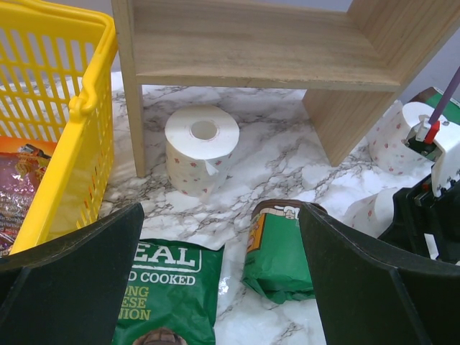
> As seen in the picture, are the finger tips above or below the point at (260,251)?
above
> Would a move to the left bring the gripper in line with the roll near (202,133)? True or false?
true
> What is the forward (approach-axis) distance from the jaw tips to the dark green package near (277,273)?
around 4.6 centimeters
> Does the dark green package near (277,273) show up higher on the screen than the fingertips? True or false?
false
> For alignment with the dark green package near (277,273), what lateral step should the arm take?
right: 6.1 centimeters
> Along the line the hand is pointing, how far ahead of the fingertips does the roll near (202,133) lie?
around 24.6 centimeters
